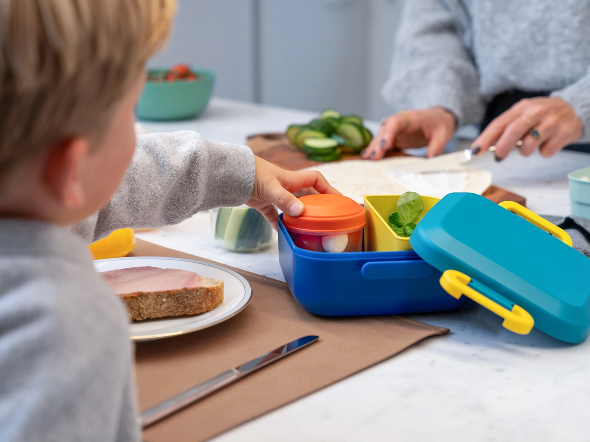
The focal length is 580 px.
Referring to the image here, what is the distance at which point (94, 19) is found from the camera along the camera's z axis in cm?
35

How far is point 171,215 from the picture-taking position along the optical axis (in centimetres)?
80

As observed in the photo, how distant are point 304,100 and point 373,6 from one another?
76 centimetres

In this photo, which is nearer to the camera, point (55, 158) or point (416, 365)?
point (55, 158)

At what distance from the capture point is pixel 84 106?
37 cm

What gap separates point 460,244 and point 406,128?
0.99m

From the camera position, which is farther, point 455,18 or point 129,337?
point 455,18

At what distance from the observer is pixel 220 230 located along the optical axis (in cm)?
93

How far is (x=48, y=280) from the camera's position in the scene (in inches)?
15.3

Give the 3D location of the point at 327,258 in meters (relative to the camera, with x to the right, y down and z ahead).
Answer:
(0.04, 0.04, 0.66)

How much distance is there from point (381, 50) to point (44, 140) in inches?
148

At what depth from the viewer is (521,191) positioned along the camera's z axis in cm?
127

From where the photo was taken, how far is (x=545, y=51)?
1589 mm

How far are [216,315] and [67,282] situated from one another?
0.87 ft

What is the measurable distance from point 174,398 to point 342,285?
236 mm

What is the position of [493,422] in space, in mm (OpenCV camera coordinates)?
(178, 181, 522)

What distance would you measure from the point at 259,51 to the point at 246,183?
10.2 ft

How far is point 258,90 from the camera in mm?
3860

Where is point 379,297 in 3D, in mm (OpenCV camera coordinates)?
(99, 90, 682)

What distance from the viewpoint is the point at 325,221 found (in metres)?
0.71

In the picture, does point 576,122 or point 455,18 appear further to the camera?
point 455,18

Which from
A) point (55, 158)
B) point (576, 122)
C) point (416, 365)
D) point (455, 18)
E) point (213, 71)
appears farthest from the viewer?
point (213, 71)

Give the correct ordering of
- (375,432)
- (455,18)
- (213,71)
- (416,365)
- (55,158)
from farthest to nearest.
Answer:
(213,71) > (455,18) > (416,365) > (375,432) > (55,158)
